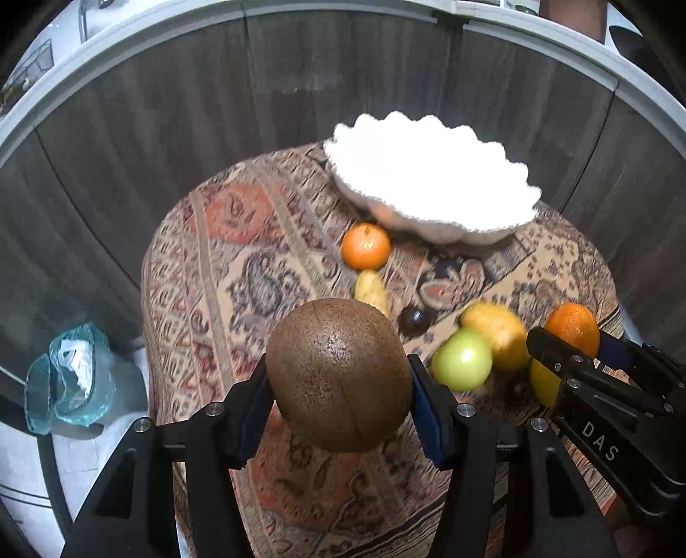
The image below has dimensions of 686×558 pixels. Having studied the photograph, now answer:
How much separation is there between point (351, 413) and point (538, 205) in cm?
44.3

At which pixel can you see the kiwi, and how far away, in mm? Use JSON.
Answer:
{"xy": [339, 376], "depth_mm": 82}

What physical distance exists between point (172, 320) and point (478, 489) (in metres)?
0.274

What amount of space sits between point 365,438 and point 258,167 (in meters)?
0.414

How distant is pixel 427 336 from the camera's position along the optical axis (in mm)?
224

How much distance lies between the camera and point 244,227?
0.982 ft

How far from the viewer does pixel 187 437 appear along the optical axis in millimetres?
56

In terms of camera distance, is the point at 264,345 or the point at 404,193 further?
the point at 404,193

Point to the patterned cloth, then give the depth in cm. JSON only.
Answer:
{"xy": [240, 274], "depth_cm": 25.9}

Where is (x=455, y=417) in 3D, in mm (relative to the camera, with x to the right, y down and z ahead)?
(35, 38, 68)

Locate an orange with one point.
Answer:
(574,326)

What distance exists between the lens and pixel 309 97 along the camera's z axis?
0.393 metres

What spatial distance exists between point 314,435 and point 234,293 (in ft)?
0.637

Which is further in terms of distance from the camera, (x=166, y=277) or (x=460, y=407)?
(x=166, y=277)

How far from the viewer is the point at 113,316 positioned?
1.708ft

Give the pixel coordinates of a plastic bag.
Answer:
(70, 378)

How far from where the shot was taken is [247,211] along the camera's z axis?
0.316 meters

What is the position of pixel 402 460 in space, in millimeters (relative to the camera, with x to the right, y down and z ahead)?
(47, 128, 166)

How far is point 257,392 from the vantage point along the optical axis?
0.083 metres

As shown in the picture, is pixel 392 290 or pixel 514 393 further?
pixel 392 290

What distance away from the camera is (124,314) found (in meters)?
0.538
